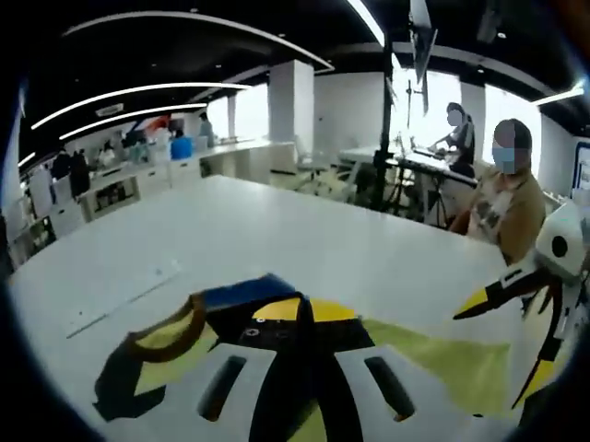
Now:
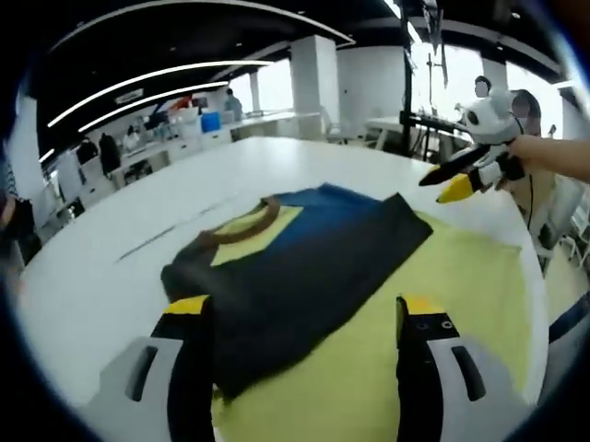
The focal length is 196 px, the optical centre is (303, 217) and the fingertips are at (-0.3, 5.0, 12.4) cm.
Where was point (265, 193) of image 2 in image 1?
[201, 284]
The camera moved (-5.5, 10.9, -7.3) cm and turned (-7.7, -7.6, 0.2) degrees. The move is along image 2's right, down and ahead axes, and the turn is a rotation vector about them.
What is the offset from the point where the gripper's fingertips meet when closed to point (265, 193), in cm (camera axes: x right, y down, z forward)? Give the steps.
In image 1: (201, 284)
Lens distortion: too large to triangulate
Depth ≈ 36.0 cm
Right of the camera = (x - centre x) × depth / focal length = (265 - 303) × 36.0 / 196 = -7.0 cm
Down from the camera = (y - centre y) × depth / focal length = (193 - 217) × 36.0 / 196 = -4.4 cm
From the fingertips = (right, down, depth) - fingertips = (-7.0, -4.4, 36.0) - (-0.3, 5.0, 12.4) = (-6.7, -9.4, 23.6) cm
If I closed now, would that point be between the fingertips? no
